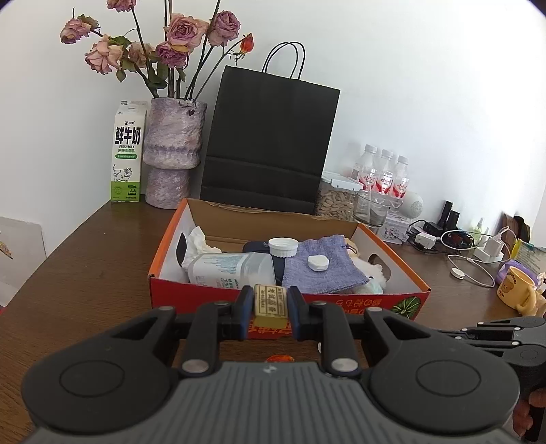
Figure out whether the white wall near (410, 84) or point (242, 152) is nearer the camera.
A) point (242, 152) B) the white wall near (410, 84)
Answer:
A) point (242, 152)
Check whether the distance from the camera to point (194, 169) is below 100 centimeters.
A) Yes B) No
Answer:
A) Yes
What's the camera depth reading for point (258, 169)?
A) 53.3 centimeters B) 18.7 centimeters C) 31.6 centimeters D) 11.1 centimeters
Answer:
A) 53.3 centimeters
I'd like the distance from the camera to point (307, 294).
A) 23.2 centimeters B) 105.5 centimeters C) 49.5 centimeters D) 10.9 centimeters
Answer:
A) 23.2 centimeters
